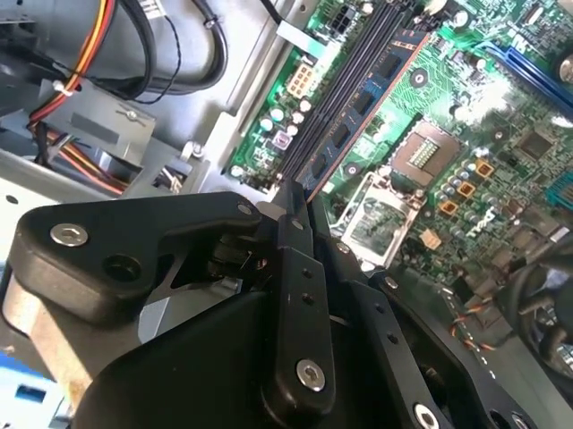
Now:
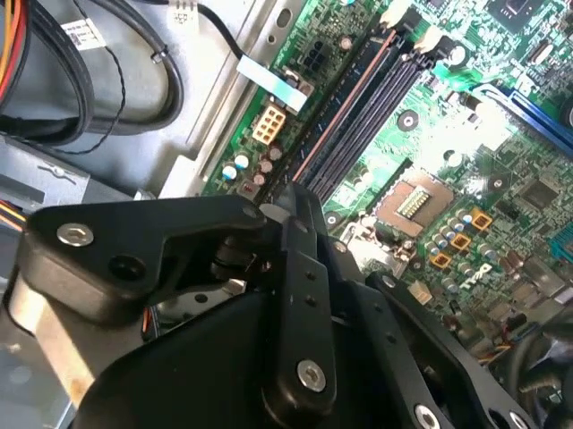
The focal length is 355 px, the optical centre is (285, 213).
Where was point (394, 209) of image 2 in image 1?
[407, 159]
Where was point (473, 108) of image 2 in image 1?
[474, 65]
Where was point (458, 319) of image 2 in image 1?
[465, 267]
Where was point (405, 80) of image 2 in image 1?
[416, 41]
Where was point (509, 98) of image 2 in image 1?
[506, 54]
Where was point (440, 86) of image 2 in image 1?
[447, 46]
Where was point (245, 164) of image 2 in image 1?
[280, 118]
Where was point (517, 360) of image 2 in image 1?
[518, 288]
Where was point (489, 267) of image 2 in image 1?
[492, 216]
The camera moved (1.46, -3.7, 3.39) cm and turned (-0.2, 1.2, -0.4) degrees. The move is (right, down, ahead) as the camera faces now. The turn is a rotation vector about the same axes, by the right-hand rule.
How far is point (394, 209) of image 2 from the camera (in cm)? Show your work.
In image 1: (407, 159)
Lens distortion: small
Corrected for the turn = (407, 159) rotated by (0.2, -1.2, 0.4) degrees = (399, 159)
Shift in y = 159 - 209 = -50 px
Pixels from centre = 159 - 213 = -54 px
Depth = (focal length × move down - pixels from centre × move ahead) / shift = (355 × (-3.7) - (-54) × 3.39) / (-50) = (-1313.5 - (-183.06)) / (-50) = -1130.44 / (-50) = 22.6 cm
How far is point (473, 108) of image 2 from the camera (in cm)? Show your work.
In image 1: (474, 65)
Lens distortion: small
Corrected for the turn = (474, 65) rotated by (0.2, -1.2, 0.4) degrees = (466, 66)
Shift in y = 66 - 108 = -42 px
Pixels from centre = 66 - 213 = -147 px
Depth = (focal length × move down - pixels from centre × move ahead) / shift = (355 × (-3.7) - (-147) × 3.39) / (-42) = (-1313.5 - (-498.33)) / (-42) = -815.17 / (-42) = 19.4 cm
